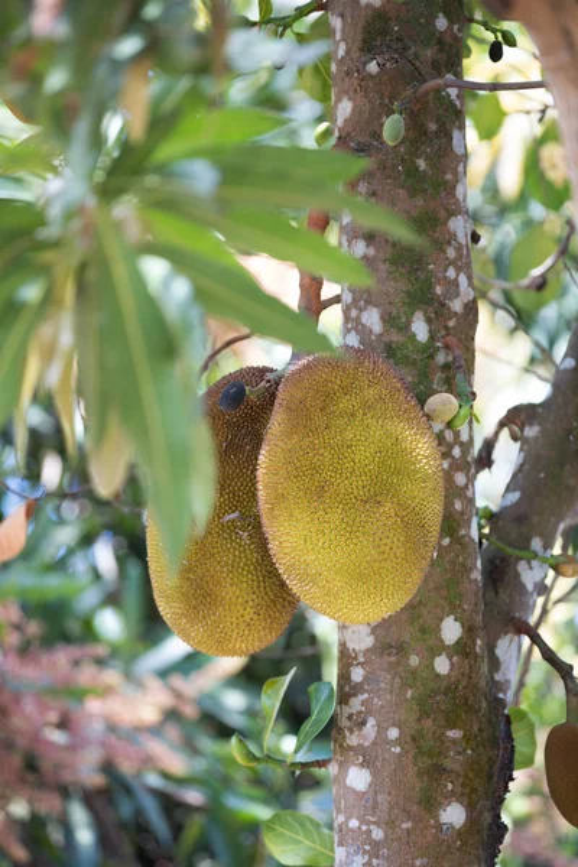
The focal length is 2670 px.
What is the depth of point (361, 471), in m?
3.83
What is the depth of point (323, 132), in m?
4.29
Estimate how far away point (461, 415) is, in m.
3.95
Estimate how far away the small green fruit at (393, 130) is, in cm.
397.7
